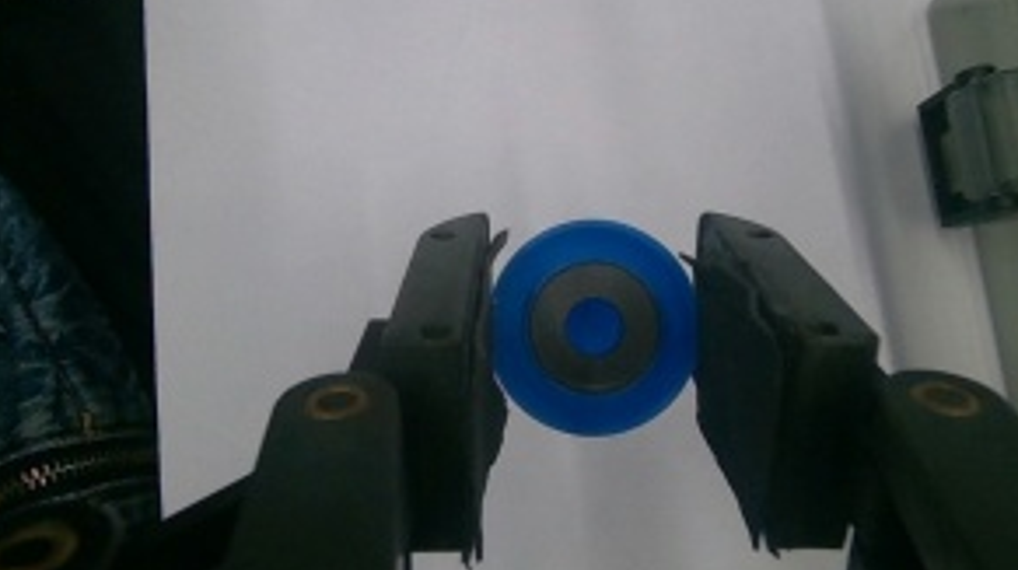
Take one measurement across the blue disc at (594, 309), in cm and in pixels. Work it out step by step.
Real span ≈ 2.5 cm
Opposite edges: (594, 222), (594, 435)
Apparent span = 435 − 222 = 213 px
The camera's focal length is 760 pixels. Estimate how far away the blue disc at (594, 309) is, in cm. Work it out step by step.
Depth = focal length × real span ÷ apparent span = 760 × 2.5 ÷ 213 = 8.9 cm
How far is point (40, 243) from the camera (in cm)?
24.3
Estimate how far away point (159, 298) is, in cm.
16.0
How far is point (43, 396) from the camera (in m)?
0.21
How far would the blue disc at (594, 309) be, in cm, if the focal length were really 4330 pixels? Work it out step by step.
Depth = focal length × real span ÷ apparent span = 4330 × 2.5 ÷ 213 = 50.8 cm
